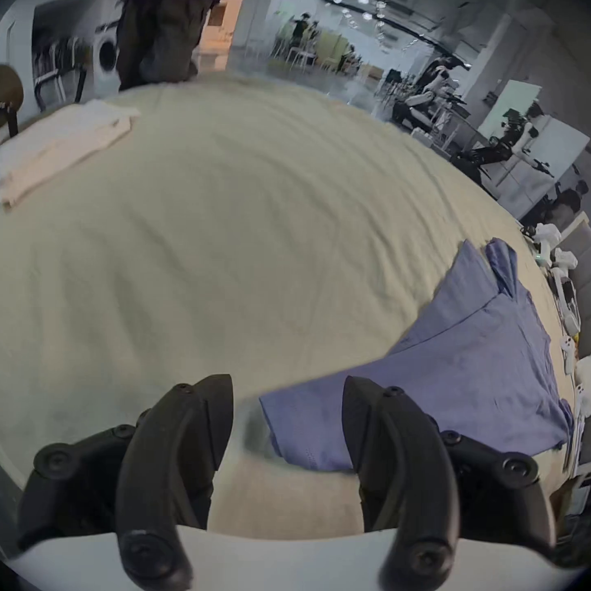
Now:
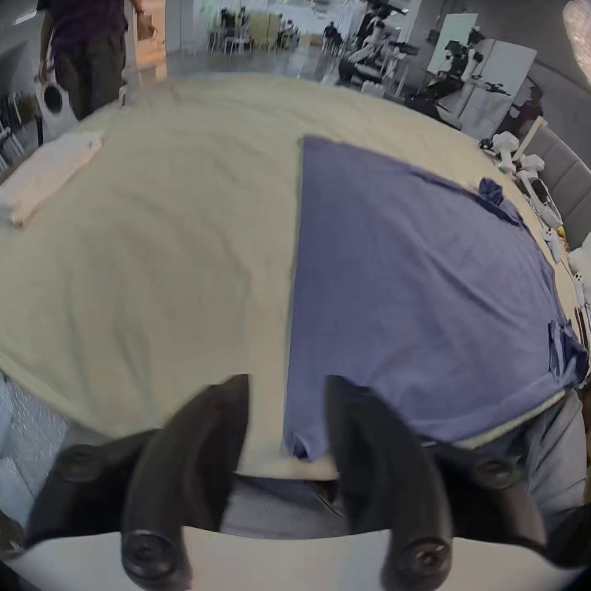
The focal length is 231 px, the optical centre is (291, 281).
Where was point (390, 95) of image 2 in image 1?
[437, 147]
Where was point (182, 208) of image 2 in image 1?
[201, 270]
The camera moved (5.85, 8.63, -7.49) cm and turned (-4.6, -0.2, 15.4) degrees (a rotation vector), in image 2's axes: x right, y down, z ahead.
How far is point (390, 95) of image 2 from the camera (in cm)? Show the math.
In image 1: (437, 147)
Lens distortion: too large to triangulate
Depth by eye ≈ 251.6 cm
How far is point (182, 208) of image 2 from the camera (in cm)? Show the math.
In image 1: (201, 270)
Lens distortion: too large to triangulate
Depth by eye ≈ 25.6 cm
